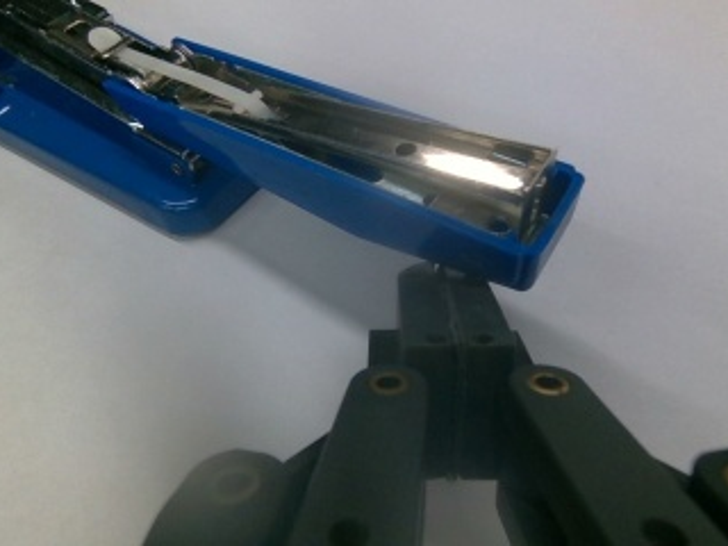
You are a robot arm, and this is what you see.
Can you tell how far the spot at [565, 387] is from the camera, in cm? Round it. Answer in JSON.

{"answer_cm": 7}

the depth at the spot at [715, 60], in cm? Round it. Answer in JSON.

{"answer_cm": 18}

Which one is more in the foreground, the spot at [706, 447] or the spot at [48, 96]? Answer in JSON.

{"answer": "spot at [706, 447]"}

